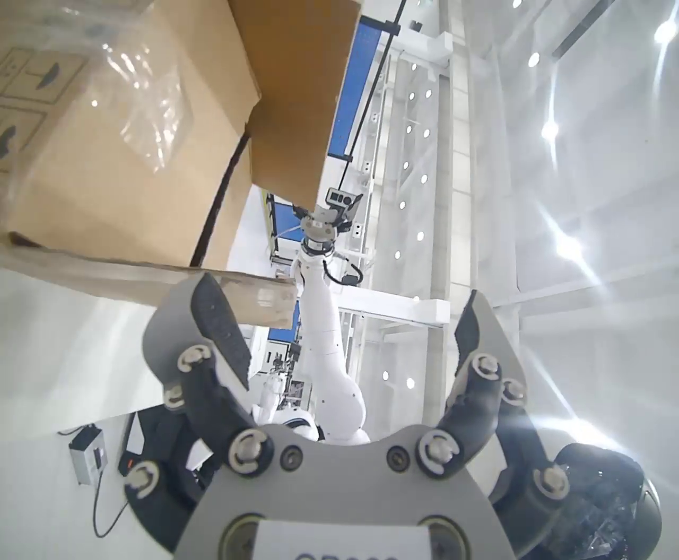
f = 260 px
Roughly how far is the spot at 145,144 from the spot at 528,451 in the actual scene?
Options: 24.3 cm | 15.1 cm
24.3 cm
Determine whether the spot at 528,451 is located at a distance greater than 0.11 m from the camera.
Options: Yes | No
No
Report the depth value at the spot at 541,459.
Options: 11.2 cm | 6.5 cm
6.5 cm
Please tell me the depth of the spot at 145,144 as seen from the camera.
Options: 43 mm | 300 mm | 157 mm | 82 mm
157 mm
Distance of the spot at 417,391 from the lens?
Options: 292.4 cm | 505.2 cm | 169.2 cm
505.2 cm
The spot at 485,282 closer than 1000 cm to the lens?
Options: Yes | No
Yes
